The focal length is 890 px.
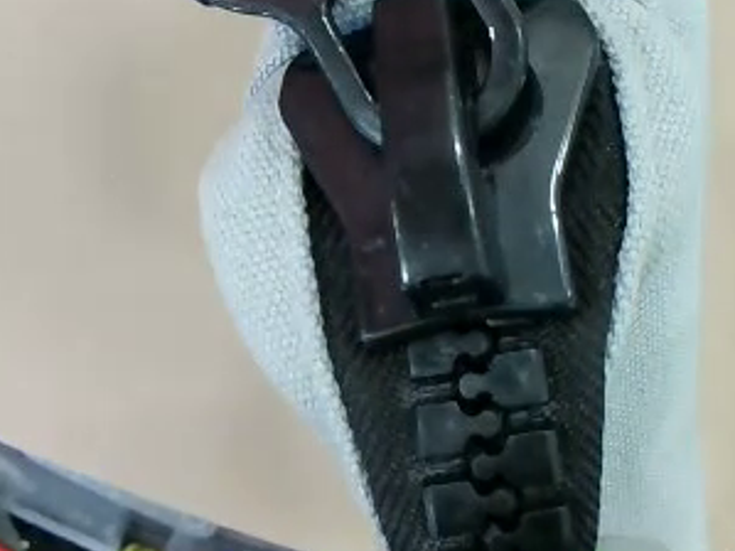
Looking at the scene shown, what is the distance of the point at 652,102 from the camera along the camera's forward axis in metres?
0.092

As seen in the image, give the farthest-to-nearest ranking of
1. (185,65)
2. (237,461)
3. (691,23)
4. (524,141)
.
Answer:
(237,461) → (185,65) → (691,23) → (524,141)

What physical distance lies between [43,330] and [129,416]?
0.058 metres

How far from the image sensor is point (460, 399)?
0.085m

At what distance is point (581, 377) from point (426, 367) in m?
0.016

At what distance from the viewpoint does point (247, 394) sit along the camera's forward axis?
1.323 ft

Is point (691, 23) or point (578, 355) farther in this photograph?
point (691, 23)

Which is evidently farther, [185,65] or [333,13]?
[185,65]

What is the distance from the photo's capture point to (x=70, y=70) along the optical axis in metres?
0.341

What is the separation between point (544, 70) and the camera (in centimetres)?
8.8

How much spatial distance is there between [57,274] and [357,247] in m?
0.323

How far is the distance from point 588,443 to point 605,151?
30 mm

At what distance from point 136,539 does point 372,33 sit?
1.584 m

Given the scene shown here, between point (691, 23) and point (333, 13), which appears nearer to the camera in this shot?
point (333, 13)

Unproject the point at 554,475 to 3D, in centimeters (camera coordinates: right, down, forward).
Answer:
(1.8, 2.0, 8.6)

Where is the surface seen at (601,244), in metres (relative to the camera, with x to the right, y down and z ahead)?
(0.023, -0.003, 0.087)

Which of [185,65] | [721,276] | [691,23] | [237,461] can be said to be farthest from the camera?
[237,461]

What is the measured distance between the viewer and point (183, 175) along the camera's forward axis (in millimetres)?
359

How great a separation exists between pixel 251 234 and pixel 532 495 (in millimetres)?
41

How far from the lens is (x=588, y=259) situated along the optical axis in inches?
3.42

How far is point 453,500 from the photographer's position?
0.282 ft

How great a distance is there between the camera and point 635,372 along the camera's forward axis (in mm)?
102

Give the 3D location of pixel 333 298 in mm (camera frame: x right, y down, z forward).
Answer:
(-4, 2, 92)
